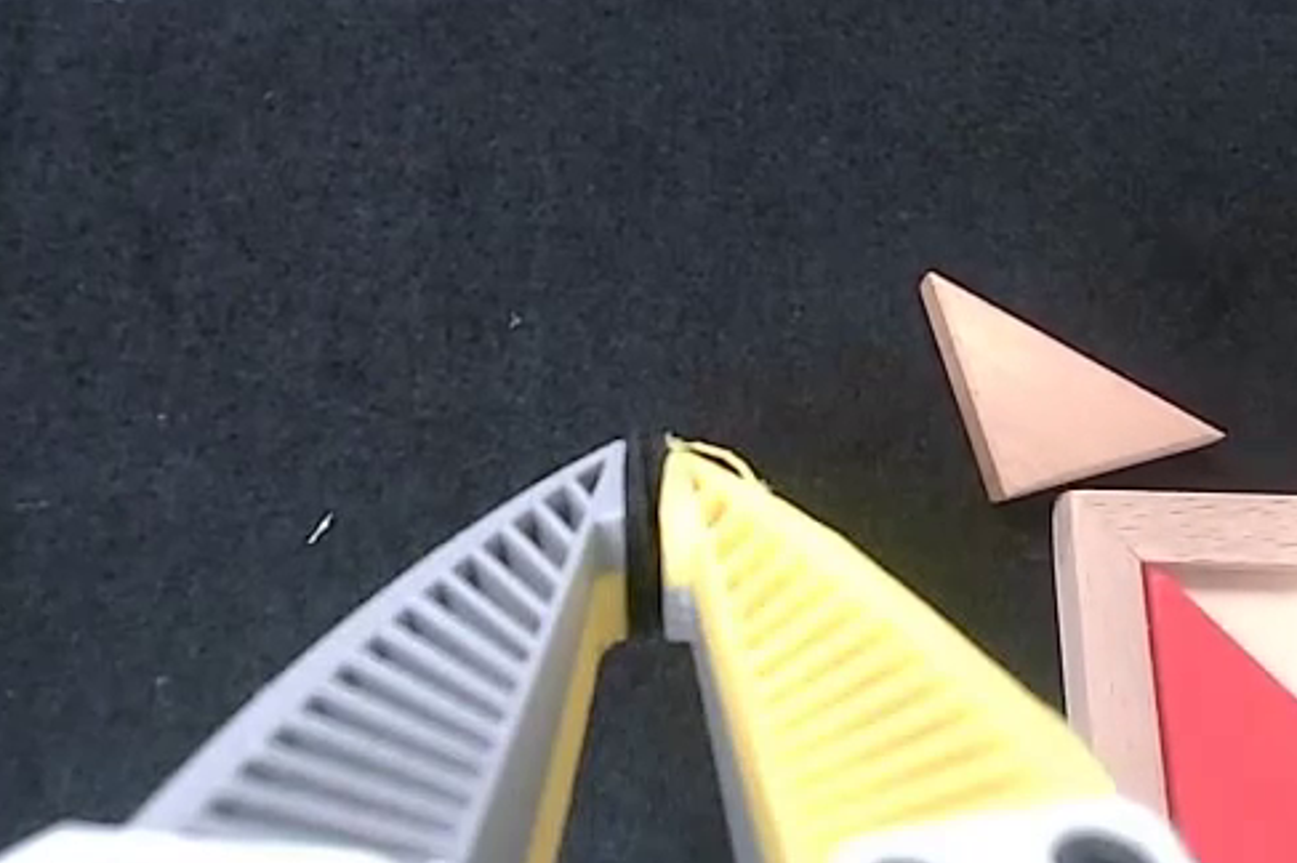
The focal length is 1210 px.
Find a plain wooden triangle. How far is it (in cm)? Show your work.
Pixel: (1039, 392)
Edge pixels: (993, 501), (1076, 352)
Size in pixels = sqrt((1076 - 993)^2 + (501 - 352)^2) = 171 px
Actual size ≈ 2.5 cm
Depth = focal length * actual size / size in pixels = 1210 * 2.5 / 171 = 17.7 cm
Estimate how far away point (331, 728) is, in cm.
9.0
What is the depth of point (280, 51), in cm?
19.3
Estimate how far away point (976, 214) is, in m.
0.191
